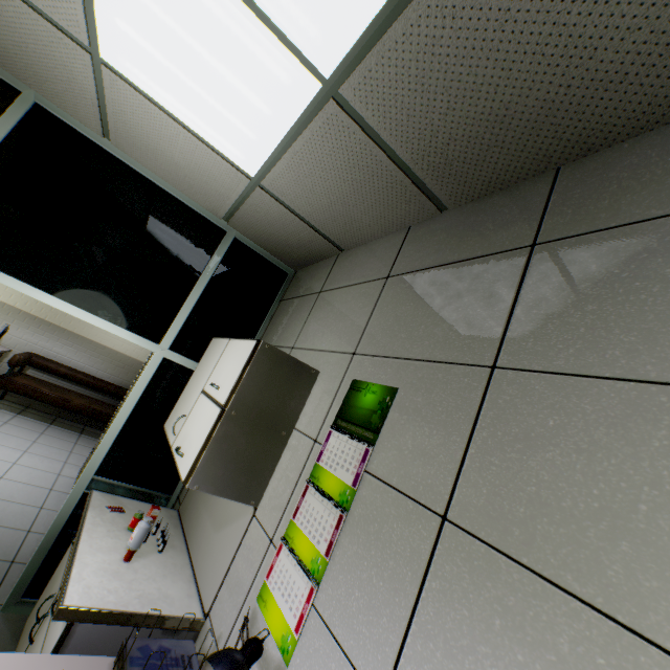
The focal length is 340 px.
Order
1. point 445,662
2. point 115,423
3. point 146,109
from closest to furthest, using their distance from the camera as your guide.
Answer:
1. point 445,662
2. point 146,109
3. point 115,423

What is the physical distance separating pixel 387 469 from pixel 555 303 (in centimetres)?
79

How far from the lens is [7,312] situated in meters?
6.27

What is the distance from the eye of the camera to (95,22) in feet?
5.32

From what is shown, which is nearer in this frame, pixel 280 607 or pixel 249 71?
pixel 280 607

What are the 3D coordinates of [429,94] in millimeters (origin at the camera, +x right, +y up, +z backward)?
(355, 900, -1255)

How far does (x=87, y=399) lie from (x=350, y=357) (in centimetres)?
702

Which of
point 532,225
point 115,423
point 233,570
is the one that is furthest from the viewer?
point 115,423

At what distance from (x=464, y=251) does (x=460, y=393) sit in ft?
2.25

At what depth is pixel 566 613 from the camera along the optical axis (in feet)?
2.25

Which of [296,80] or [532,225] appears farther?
[296,80]

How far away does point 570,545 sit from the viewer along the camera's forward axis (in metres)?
0.73

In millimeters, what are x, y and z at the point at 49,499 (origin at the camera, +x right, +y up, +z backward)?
(-3252, -1879, -3818)

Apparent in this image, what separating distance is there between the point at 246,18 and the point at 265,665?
7.96 feet

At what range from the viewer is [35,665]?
1.19 metres

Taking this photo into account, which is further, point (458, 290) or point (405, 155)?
point (405, 155)

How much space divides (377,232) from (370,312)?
645 millimetres

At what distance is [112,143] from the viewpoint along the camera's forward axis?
2.61m

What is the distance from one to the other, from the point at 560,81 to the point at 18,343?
8596 mm

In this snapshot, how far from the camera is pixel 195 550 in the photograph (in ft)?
6.90

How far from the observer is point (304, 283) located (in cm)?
302

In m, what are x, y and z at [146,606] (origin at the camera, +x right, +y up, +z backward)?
(-0.88, -1.27, -1.56)

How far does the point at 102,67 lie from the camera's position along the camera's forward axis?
6.14 feet
